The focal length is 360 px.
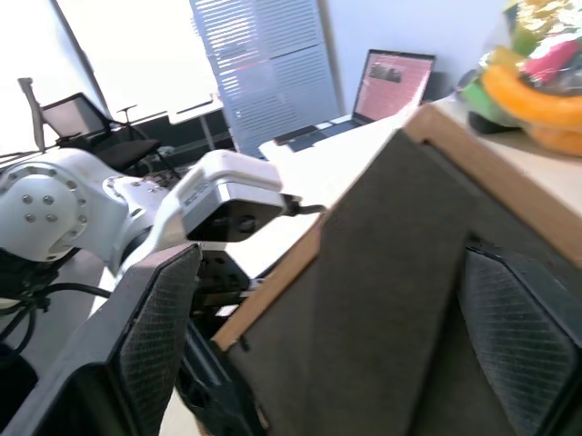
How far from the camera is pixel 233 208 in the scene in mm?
169

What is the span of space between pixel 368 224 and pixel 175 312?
0.063 meters

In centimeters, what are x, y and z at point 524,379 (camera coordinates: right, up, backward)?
(4.6, -3.1, -6.9)

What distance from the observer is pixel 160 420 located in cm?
7.2

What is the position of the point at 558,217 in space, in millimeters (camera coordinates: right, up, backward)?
(71, 0, -93)

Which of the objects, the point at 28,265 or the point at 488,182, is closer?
the point at 488,182

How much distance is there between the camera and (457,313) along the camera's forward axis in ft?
0.317

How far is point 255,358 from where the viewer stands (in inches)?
6.22

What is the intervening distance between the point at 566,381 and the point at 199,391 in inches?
5.20

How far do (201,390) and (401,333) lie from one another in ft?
0.303

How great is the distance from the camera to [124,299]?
2.73 inches

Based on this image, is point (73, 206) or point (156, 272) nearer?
point (156, 272)

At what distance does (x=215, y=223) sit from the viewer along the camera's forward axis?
0.173 metres

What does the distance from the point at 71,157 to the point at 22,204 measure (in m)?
0.042

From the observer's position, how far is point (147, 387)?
6.7cm

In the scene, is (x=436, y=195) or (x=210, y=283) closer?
(x=436, y=195)

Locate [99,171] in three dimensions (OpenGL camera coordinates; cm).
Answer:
(-13.0, 3.2, -24.8)

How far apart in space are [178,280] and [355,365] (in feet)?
0.221

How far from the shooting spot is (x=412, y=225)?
102 millimetres

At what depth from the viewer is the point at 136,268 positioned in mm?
80
